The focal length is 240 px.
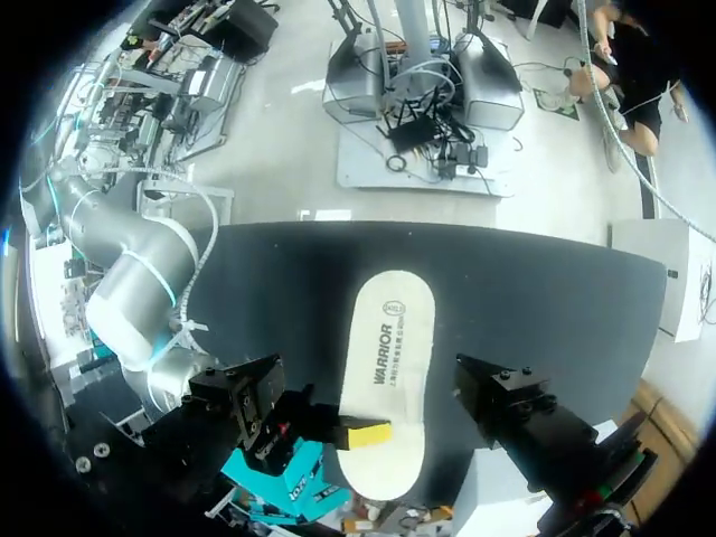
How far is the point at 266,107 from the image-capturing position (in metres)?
1.121

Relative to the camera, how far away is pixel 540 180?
805mm

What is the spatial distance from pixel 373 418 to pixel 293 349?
0.886 feet

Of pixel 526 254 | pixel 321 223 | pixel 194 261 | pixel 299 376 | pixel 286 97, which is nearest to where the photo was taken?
pixel 194 261

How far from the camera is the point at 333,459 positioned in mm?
440

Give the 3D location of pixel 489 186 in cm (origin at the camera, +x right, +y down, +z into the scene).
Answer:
(49.9, -36.5, 82.1)

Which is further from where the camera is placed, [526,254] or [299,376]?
[299,376]

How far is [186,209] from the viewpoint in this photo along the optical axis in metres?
1.379

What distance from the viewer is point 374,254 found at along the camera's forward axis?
0.341m

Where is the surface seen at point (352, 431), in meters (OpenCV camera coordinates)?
(-0.011, 0.125, 0.161)

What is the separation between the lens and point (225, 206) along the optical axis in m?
1.257

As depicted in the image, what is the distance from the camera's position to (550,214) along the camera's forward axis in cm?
81.7

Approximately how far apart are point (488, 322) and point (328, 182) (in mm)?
1004

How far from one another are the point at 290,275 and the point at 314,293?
0.178 feet

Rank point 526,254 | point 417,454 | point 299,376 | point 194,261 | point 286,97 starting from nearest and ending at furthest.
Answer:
1. point 417,454
2. point 194,261
3. point 526,254
4. point 299,376
5. point 286,97

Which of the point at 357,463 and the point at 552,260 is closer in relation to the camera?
the point at 357,463

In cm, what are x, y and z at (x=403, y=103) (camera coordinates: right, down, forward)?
(15.0, -70.9, 77.5)

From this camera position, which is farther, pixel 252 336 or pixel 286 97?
pixel 286 97

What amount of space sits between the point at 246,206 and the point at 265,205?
0.159 metres

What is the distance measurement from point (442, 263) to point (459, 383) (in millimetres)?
239

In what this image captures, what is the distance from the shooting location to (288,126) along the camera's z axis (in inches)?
43.30

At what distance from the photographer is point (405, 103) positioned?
30.46 inches

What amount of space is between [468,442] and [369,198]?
3.243 ft
